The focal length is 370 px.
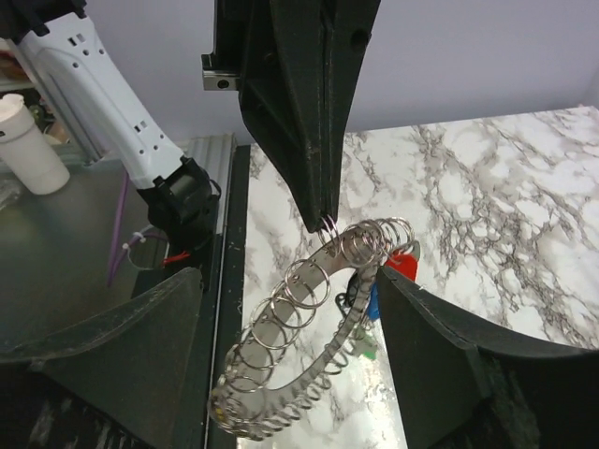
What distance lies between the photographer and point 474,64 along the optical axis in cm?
70.3

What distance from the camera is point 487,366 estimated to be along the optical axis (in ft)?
0.196

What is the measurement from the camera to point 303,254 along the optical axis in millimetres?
557

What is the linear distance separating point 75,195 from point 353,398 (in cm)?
61.9

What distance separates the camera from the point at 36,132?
642mm

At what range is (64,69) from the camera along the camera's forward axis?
0.387 metres

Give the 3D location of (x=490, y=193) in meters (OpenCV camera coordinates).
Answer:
(0.313, -0.055, 0.605)

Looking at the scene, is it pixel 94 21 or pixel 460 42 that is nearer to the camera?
pixel 94 21

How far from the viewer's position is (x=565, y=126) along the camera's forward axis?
705 millimetres

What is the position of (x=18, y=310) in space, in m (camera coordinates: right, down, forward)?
(-0.415, 0.122, 0.531)

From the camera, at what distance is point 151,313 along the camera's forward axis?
0.099 meters

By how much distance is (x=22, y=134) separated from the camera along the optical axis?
0.617 metres

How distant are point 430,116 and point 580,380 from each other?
0.815 m

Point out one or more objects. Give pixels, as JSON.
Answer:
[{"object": "curved chain", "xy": [309, 310]}]

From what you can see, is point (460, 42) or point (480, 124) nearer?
point (460, 42)

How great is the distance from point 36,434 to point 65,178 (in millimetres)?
795

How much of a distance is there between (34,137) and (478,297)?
0.762m

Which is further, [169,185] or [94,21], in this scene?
[94,21]
